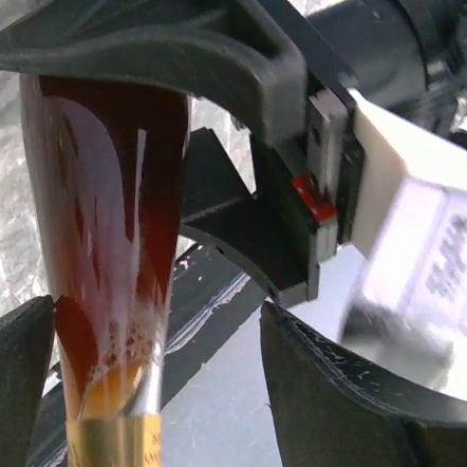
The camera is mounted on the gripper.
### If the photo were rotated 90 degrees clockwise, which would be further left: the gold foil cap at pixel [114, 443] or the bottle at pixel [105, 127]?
the gold foil cap

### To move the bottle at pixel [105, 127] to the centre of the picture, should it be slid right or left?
right

